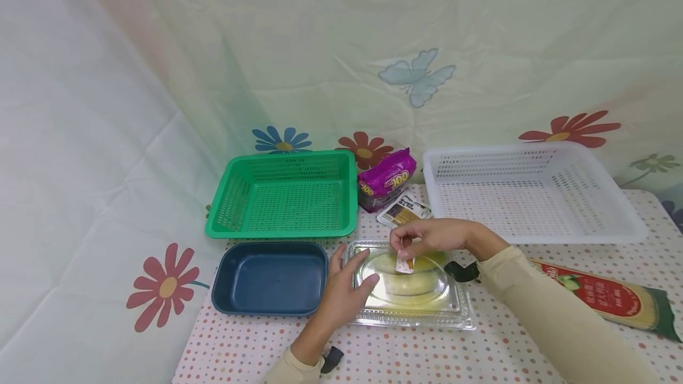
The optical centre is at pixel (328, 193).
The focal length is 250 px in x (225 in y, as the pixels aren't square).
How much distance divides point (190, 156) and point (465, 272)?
591mm

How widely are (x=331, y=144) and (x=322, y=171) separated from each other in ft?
0.374

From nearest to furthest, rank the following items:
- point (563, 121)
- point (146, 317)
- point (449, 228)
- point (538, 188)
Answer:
1. point (449, 228)
2. point (146, 317)
3. point (563, 121)
4. point (538, 188)

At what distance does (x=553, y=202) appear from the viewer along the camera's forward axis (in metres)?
0.593

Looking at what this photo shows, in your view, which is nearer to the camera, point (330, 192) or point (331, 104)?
point (331, 104)

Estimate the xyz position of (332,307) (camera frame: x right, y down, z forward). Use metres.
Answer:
(0.007, 0.207, 0.415)

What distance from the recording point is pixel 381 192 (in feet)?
1.844

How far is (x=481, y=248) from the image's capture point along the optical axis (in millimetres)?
387

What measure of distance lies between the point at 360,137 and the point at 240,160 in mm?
347

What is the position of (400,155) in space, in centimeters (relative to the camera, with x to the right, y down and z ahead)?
(16.0, -9.2, 56.2)

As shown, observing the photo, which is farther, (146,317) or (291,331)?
(291,331)

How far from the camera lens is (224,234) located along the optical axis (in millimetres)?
637

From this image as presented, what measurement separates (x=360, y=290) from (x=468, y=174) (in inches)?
17.18

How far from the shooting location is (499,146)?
598 millimetres

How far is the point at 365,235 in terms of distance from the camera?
24.65 inches

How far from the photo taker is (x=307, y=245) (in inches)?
25.49

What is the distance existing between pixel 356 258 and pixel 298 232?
0.224 meters

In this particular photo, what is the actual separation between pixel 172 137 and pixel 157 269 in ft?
0.930

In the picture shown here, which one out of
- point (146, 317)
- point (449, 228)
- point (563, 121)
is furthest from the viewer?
point (563, 121)

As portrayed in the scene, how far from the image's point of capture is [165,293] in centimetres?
49.6

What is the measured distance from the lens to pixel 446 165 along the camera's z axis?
64.0 centimetres

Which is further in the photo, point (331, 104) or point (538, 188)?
point (538, 188)

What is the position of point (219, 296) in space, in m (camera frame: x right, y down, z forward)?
(-0.236, 0.250, 0.549)
